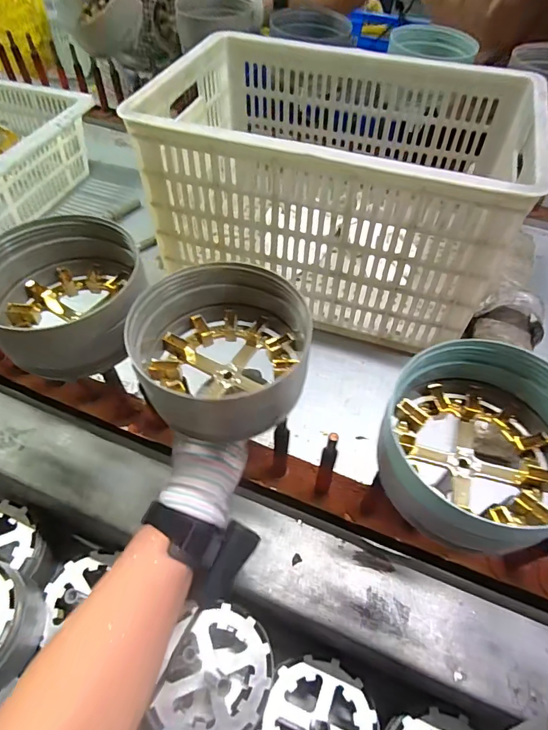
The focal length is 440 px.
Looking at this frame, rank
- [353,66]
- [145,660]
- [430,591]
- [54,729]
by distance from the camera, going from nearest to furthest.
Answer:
[54,729], [145,660], [430,591], [353,66]

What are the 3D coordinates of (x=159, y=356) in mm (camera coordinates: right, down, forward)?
(-102, -7, 390)

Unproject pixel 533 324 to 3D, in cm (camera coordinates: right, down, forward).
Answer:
(37.2, -5.8, 61.8)

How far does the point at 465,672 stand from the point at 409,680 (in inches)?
4.41

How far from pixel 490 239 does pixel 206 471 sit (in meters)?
0.38

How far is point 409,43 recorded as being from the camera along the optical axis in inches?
27.70

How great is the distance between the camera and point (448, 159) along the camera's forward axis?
2.269 feet

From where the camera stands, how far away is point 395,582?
1.487ft

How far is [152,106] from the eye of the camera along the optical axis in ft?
1.78

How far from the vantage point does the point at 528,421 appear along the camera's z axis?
1.111 feet

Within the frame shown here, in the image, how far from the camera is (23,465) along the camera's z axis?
1.768ft

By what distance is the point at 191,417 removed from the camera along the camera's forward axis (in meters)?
0.34

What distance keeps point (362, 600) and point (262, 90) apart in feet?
2.43

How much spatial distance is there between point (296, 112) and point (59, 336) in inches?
22.85

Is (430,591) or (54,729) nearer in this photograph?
(54,729)

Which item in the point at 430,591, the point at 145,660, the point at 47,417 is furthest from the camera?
the point at 47,417

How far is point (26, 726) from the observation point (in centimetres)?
25.9

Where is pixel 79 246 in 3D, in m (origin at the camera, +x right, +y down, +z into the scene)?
(-0.193, -0.116, 0.437)

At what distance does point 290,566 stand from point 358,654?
0.15m

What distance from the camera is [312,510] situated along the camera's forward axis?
0.48 metres

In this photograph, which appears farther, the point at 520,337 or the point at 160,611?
the point at 520,337

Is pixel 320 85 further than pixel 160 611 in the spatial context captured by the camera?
Yes

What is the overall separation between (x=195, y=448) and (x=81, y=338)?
12.6 centimetres
